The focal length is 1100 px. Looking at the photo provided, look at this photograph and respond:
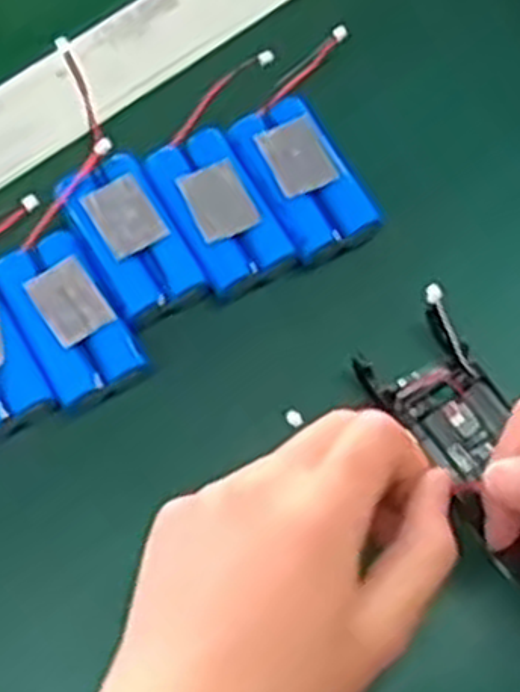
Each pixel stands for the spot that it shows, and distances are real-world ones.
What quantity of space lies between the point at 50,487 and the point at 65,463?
0.012 meters

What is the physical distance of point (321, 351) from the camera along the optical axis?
0.460m

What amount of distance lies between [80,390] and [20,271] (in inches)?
2.16

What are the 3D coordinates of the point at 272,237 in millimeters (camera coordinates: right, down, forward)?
(5, -42, 433)

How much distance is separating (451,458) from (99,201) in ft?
0.554

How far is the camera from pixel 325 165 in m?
0.441

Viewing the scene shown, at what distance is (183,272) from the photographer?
42.9 cm

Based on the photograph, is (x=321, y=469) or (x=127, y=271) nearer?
(x=321, y=469)

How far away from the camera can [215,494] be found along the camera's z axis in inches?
13.28

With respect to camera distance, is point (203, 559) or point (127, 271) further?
point (127, 271)

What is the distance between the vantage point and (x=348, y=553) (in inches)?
12.62

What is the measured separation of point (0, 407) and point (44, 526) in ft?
0.169

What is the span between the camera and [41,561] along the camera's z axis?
1.368ft

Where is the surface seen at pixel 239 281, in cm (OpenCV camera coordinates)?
(-0.8, -2.5, 43.0)

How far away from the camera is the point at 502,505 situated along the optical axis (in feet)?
1.164

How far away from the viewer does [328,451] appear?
0.333m

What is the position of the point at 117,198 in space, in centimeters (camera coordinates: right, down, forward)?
(-5.6, -5.7, 43.6)

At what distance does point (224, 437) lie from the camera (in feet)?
1.472

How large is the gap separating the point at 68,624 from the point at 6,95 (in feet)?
0.723

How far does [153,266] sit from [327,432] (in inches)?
4.81
